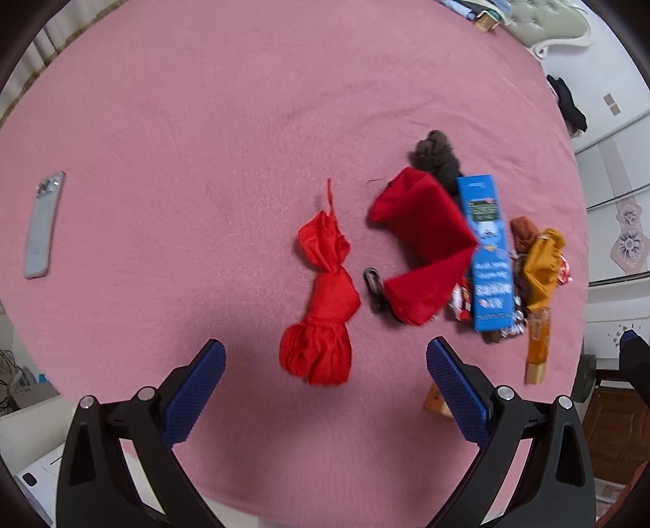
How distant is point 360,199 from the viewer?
0.243m

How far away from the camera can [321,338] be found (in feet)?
0.625

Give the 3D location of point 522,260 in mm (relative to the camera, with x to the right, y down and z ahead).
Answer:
(272, -16, 270)

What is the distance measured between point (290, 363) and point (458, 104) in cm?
45.7

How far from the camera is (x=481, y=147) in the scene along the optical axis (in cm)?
30.4

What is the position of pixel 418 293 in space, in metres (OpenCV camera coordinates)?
(0.069, 0.016, 0.180)

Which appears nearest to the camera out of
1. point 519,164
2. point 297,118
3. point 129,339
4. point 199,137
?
point 129,339

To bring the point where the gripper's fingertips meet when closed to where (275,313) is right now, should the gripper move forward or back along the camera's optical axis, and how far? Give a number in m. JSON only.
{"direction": "forward", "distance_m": 0.081}

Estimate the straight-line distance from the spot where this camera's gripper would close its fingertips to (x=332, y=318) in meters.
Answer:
0.060

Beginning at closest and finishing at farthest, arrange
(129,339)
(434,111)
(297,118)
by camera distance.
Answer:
(129,339), (297,118), (434,111)

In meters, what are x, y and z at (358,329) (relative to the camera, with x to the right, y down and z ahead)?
(0.029, 0.053, 0.224)

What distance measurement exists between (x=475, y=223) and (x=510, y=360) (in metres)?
0.199

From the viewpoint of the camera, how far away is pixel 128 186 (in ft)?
0.639

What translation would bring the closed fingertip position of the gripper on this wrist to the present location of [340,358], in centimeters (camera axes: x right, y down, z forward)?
(1.2, 3.6, 6.6)

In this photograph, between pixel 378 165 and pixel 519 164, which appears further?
pixel 519 164

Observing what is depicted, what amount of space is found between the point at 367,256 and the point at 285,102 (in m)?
0.205

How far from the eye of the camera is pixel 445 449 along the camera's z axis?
222 mm

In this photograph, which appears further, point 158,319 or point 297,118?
point 297,118

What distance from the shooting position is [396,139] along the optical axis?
0.875 ft

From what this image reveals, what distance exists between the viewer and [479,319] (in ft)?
0.703

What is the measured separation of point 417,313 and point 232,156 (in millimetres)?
226

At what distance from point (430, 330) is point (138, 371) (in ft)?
0.972

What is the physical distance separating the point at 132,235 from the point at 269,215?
145mm

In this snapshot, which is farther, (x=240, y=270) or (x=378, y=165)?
(x=378, y=165)

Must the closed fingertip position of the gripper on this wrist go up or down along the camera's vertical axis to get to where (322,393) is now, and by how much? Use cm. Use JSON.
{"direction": "down", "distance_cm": 7.6}

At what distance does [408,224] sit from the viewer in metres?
0.211

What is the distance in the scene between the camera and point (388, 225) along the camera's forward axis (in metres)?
0.236
